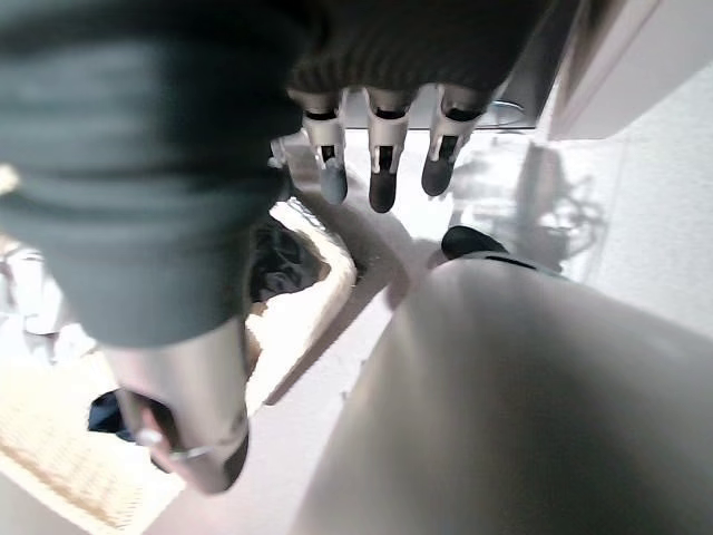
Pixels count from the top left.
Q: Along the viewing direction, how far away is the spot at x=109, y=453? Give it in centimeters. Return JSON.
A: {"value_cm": 50.6}
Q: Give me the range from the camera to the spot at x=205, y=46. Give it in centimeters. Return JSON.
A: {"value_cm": 4.4}
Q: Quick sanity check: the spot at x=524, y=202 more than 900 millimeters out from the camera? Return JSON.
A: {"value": false}
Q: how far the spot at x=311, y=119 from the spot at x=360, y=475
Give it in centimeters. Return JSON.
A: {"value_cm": 13.1}
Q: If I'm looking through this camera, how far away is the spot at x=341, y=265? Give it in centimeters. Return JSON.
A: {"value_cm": 33.0}
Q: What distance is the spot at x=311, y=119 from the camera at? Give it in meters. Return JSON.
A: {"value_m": 0.137}
